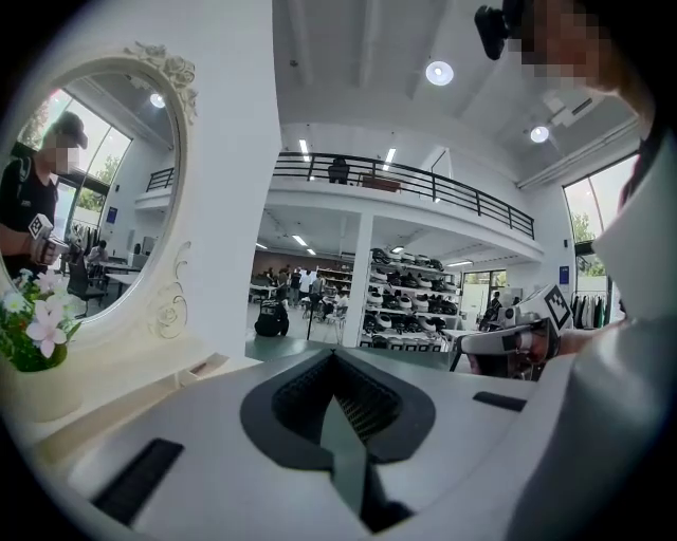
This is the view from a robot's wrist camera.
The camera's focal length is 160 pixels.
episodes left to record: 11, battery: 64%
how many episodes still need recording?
There are 11 episodes left to record.
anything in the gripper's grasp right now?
Nothing that I can see.
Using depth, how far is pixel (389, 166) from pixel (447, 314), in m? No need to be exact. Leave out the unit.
3.4
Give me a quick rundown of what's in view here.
It's a big bright indoor space with a railed balcony above and racks of gear plus several people in the back. On the left there's an ornate cream-framed oval mirror with a pot of flowers in front of it. Someone is close to the camera on the right, and the mirror shows a person in a dark cap and shirt.
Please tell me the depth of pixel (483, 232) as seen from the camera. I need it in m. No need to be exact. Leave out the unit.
2.7
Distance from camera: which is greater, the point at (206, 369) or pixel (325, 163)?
pixel (325, 163)
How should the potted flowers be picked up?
Grip the pot gently around its sides and keep clear of the petals and leaves.
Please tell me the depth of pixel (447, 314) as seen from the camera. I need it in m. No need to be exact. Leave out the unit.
2.7
